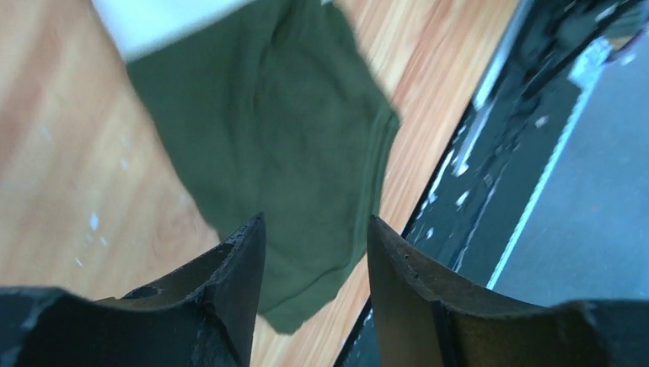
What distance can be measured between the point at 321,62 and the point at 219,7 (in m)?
0.065

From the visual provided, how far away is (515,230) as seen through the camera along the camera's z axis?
1.188 feet

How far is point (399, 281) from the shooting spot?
3.58 inches

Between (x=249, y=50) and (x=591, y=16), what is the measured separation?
314 millimetres

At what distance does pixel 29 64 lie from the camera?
184mm

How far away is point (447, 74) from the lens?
0.951ft

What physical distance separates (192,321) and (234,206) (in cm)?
17.4

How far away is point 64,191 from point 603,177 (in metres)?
0.500

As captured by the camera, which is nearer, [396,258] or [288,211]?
[396,258]

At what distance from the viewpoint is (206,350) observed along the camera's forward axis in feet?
0.226

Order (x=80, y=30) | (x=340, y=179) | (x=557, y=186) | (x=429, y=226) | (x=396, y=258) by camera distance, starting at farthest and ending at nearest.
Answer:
(x=557, y=186) > (x=429, y=226) > (x=340, y=179) > (x=80, y=30) > (x=396, y=258)

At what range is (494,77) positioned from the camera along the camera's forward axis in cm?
31.2

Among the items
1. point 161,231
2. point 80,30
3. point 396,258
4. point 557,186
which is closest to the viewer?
point 396,258

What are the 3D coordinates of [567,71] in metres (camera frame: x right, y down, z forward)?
(0.228, -0.105, 0.340)

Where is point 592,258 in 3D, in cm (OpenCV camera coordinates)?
(31.7, 8.9, 43.0)

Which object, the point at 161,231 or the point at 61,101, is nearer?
the point at 61,101

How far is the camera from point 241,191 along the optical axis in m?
0.231

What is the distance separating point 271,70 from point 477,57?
180 mm

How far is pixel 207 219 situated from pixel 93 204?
0.065m

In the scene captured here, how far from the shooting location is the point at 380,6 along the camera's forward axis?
25.4 cm

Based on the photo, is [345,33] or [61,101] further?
[345,33]

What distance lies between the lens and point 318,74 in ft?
0.742

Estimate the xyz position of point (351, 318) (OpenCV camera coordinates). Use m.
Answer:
(0.023, 0.114, 0.308)
